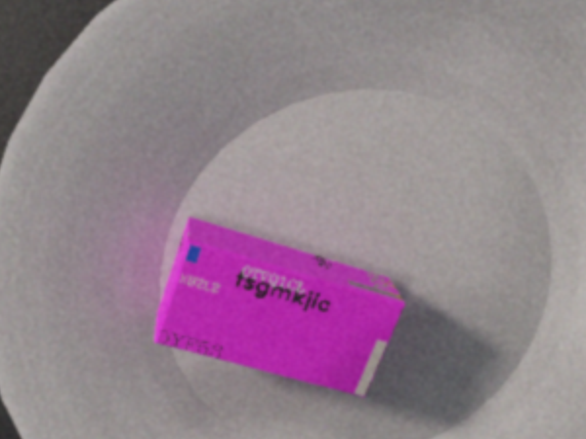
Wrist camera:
Operator: How far apart are point (495, 274) and the plate @ (393, 160) in real space, point to point? Report lengths in centimetres.
Robot: approximately 4.8 centimeters
Operator: How far apart are the box @ (276, 309) and point (16, 145) in real space, point to point? Report lengths in centimetres.
Robot: approximately 7.5 centimeters
Operator: How far apart are point (342, 24) and point (24, 229) in real space, point to point? Report lengths in centimetres.
Robot: approximately 9.5 centimeters
